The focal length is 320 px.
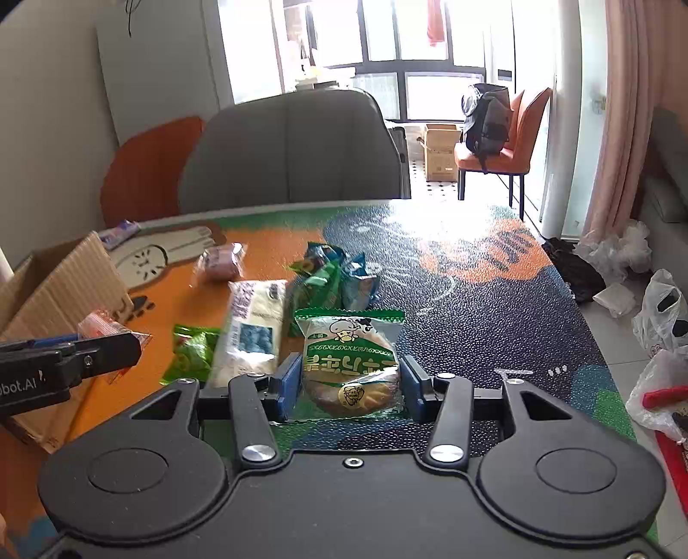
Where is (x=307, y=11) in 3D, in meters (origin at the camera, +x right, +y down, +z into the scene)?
(-0.419, -2.504, 2.110)

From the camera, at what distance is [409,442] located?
0.552 ft

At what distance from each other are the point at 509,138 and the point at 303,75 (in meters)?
1.17

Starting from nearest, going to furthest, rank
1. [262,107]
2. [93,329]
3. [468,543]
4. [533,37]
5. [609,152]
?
[468,543]
[93,329]
[262,107]
[609,152]
[533,37]

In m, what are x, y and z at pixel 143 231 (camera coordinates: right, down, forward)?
(-0.365, -0.094, 0.467)

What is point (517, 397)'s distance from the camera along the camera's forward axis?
7.7 centimetres

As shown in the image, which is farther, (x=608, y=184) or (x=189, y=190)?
(x=608, y=184)

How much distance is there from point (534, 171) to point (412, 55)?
1.64 meters

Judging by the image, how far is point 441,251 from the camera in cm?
31.9

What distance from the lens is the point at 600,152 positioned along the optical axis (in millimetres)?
1135

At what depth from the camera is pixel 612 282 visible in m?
1.22

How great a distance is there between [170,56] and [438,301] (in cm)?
100.5

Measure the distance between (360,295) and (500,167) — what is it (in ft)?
5.15

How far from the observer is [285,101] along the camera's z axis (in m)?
0.58

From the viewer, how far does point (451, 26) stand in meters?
2.07

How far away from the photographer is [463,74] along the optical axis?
2.33m

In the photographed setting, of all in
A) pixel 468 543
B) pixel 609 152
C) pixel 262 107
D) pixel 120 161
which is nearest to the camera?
pixel 468 543

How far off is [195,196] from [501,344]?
2.025ft

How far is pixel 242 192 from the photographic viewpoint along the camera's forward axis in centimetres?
62.1

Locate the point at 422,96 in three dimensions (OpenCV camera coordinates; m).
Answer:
(0.643, -1.744, 2.559)

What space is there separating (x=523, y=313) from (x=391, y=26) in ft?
9.96

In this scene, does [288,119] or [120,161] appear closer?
[288,119]

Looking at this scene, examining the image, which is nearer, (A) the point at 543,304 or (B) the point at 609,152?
(A) the point at 543,304
